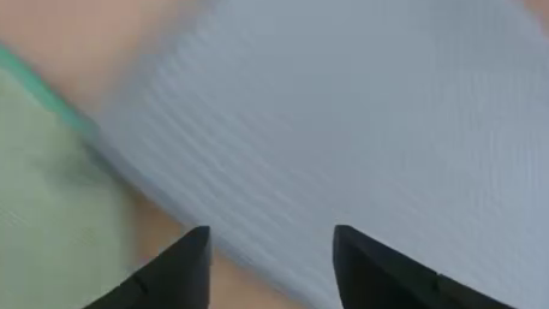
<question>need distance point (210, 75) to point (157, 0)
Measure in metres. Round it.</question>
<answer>0.04 m</answer>
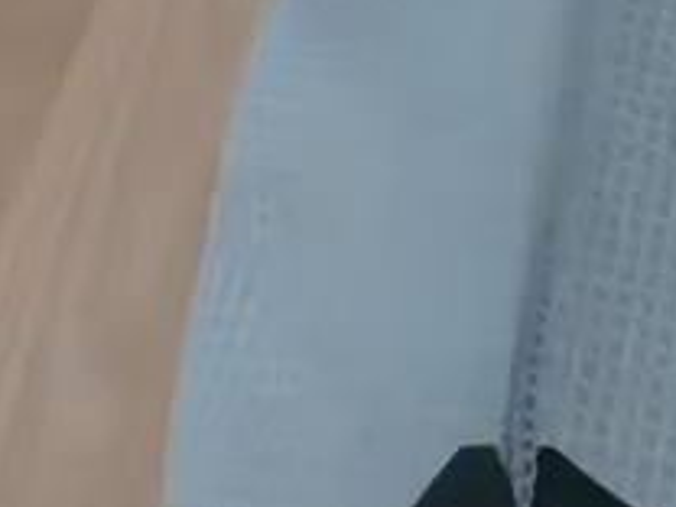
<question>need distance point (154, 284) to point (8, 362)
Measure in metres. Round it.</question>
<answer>0.04 m</answer>
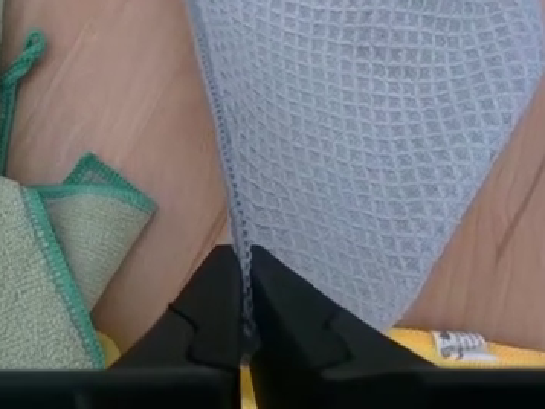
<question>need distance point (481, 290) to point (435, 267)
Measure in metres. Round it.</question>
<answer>0.02 m</answer>
